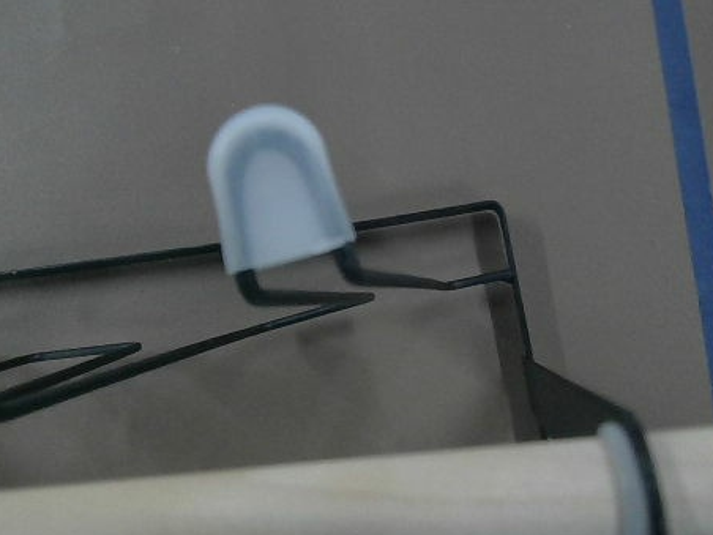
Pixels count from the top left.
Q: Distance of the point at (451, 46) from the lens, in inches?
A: approx. 10.8 in
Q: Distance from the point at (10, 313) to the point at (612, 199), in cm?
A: approx. 23.2 cm
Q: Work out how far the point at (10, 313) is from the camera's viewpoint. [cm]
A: approx. 28.8 cm
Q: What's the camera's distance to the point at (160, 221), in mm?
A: approx. 284 mm
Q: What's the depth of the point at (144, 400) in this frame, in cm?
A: approx. 27.5 cm
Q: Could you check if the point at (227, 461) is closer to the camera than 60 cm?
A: yes
